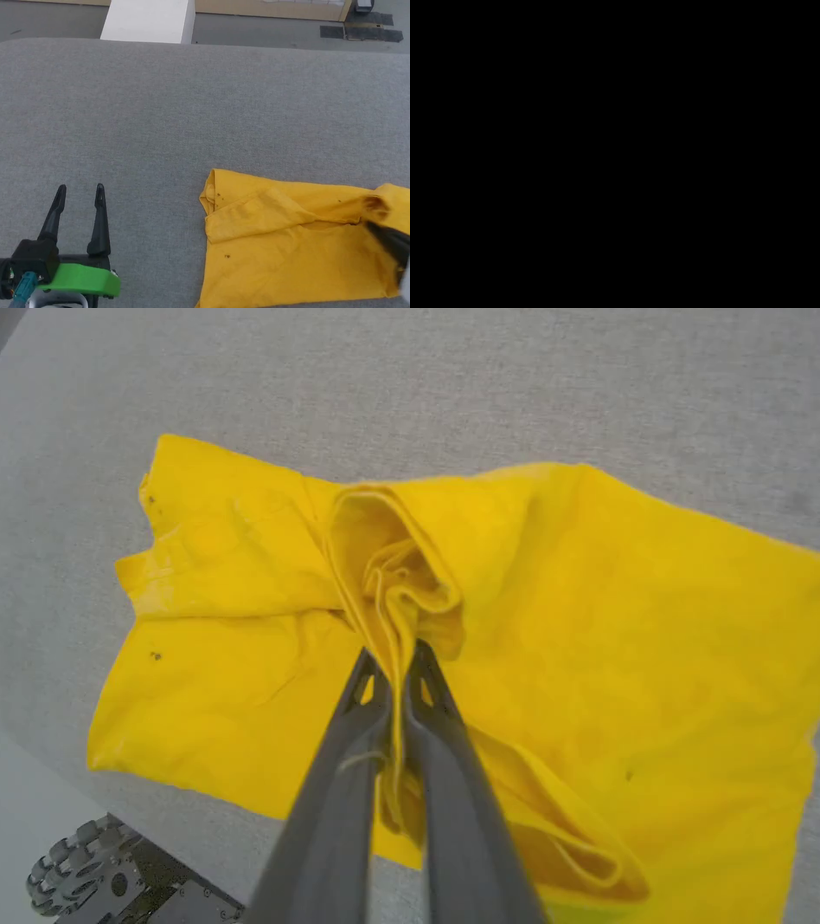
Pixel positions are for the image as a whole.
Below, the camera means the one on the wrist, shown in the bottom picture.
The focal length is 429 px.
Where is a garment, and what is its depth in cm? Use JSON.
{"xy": [649, 646], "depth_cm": 15.4}
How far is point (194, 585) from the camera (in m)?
0.226
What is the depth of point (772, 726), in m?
0.144
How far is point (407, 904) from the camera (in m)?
0.184
